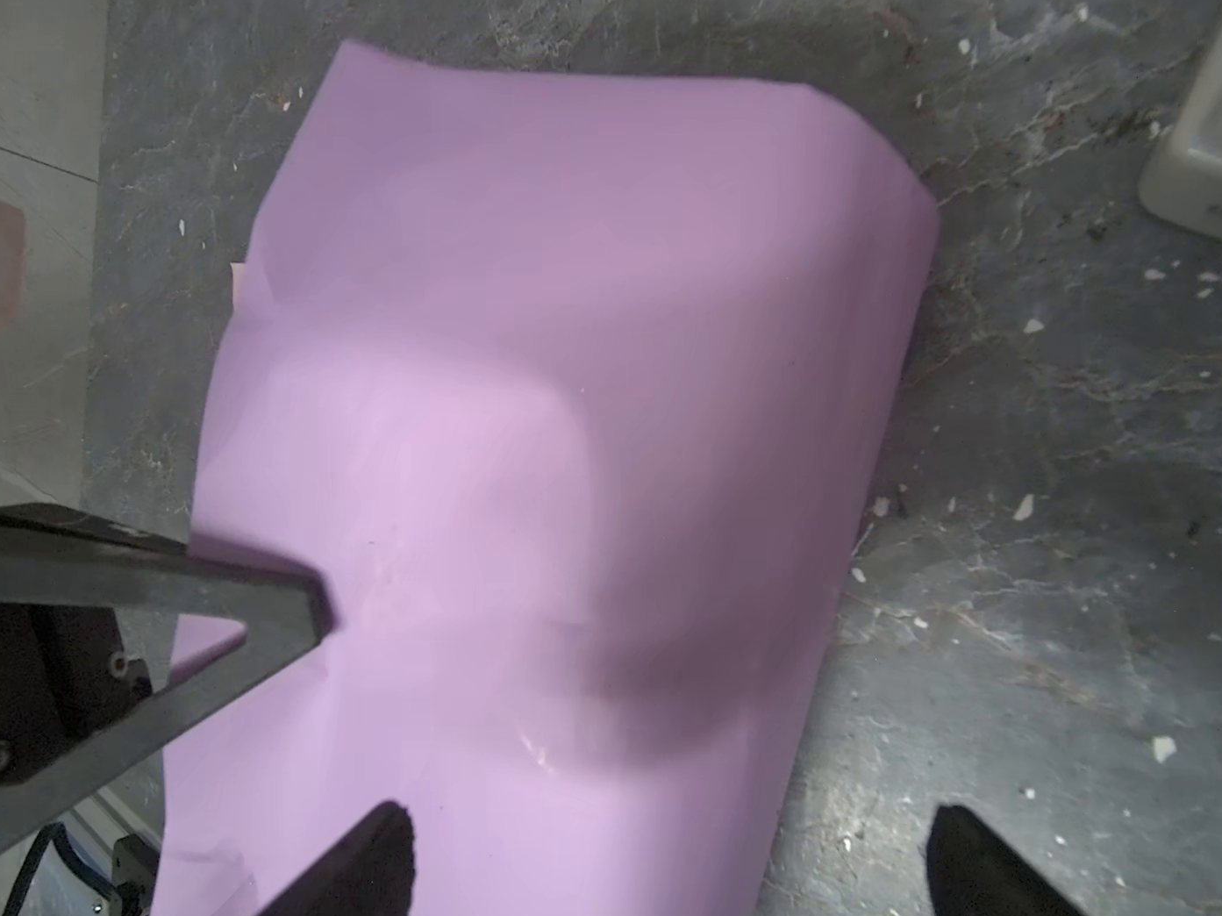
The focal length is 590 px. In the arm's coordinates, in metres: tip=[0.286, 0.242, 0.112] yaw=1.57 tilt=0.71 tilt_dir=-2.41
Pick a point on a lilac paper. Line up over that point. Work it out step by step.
Lilac paper: at (555, 374)
Where the gripper would land: (831, 677)
Error right in the image: about -0.029 m
Error up in the image: about 0.073 m
Image right, in the arm's axes = (cos(yaw), sin(yaw)) = (cos(1.57), sin(1.57)) = (0.001, 1.000)
Image up, in the arm's axes = (-sin(yaw), cos(yaw)) = (-1.000, 0.001)
Move = error right * image right + error up * image up = -0.029 * (0.001, 1.000) + 0.073 * (-1.000, 0.001) = (-0.073, -0.029) m
Target = tip + move = (0.286, 0.242) + (-0.073, -0.029) = (0.213, 0.213) m
Distance to move = sqrt((-0.073)^2 + (-0.029)^2) = 0.079 m
Lined up before moving (within 0.02 m)? 0.079 >= 0.02, so no
